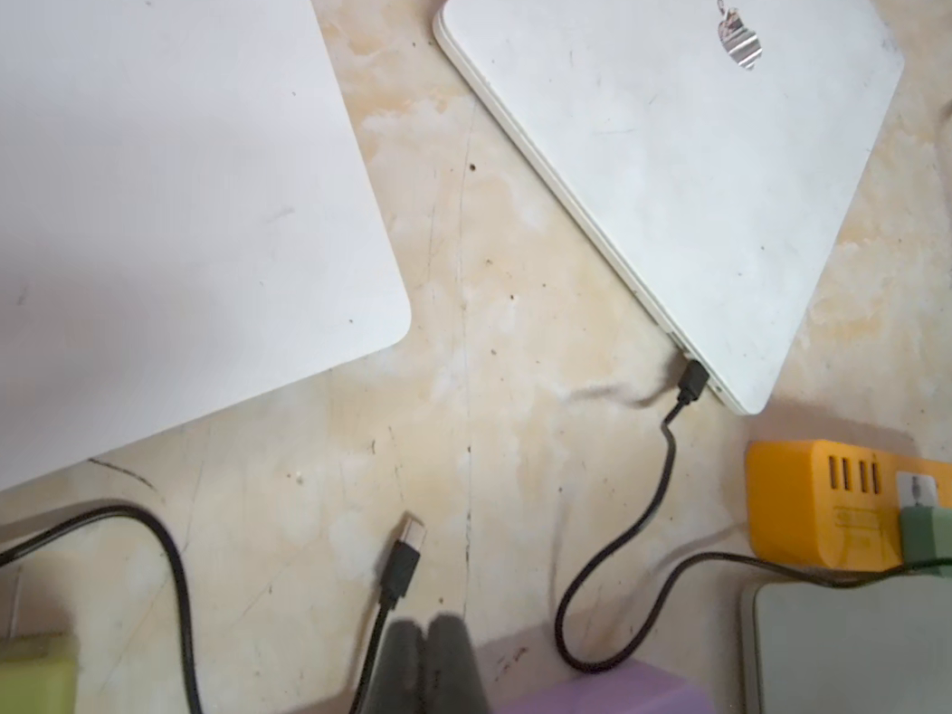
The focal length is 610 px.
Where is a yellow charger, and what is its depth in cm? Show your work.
Location: (831, 490)
Endpoints: (864, 570), (877, 451)
Apparent span = √((877 − 864)² + (570 − 451)²) = 120 px
Physical span ≈ 5.0 cm
Depth = focal length × physical span ÷ apparent span = 610 × 5.0 ÷ 120 = 25.4 cm
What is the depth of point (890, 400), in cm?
34.3
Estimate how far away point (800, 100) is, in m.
0.333
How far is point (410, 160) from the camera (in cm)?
22.6
